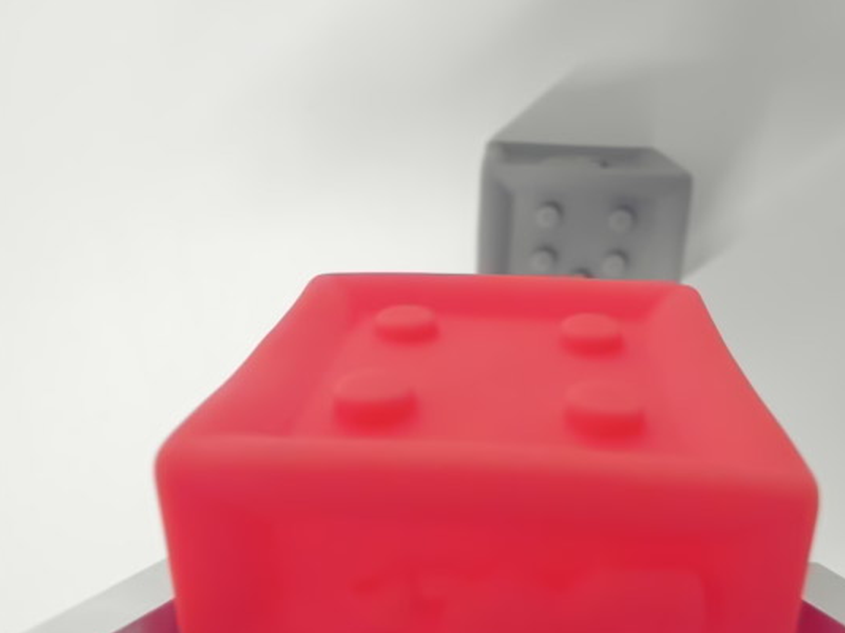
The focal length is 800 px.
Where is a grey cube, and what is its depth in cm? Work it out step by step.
Pixel: (567, 209)
Edge pixels: (481, 206), (687, 215)
Apparent size = √((687 - 481)² + (215 - 206)²) = 206 px
Physical size ≈ 5.3 cm
Depth = focal length × physical size / apparent size = 800 × 5.3 / 206 = 20.6 cm
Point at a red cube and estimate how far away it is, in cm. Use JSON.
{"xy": [458, 473], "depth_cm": 6.6}
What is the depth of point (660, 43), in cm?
24.4
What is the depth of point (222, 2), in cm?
24.2
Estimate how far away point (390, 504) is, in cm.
6.7
